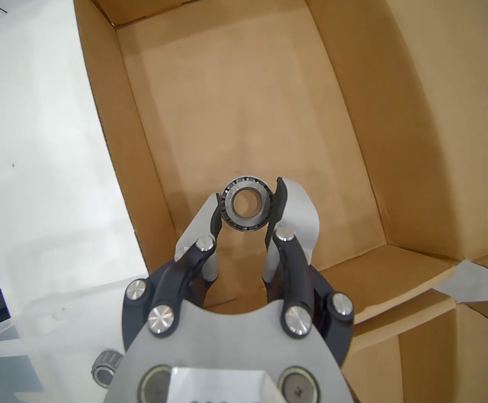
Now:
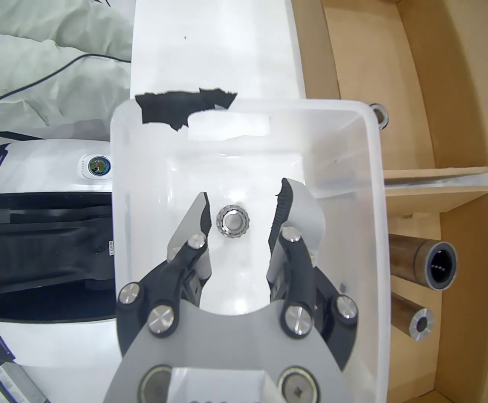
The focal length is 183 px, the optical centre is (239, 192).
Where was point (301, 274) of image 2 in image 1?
on the gripper
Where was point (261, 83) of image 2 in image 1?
[103, 196]
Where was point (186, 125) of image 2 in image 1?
out of view
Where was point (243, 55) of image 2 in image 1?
[75, 165]
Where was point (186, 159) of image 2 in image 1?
[52, 309]
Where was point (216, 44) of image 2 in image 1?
[43, 160]
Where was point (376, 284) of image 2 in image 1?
out of view
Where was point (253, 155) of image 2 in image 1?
[114, 294]
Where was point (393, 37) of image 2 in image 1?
[292, 45]
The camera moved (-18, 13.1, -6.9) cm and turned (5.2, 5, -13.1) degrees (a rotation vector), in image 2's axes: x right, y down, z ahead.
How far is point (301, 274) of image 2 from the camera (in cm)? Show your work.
In image 1: it moves with the camera, so can't triangulate
Estimated depth: about 7.0 cm
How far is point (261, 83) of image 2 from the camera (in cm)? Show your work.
In image 1: (103, 196)
Lens distortion: small
With the camera's turn undone = (103, 196) rotated by (-5.2, -5, 13.1) degrees = (78, 178)
Disparity in x = 78 - 261 = -183 px
Pixels from centre = 78 - 239 = -161 px
Depth = (focal length * move right - pixels from centre * move ahead) / disparity = (183 * (-18) - (-161) * (-6.9)) / (-183) = (-3294 - 1110.9) / (-183) = -4404.9 / (-183) = 24.1 cm
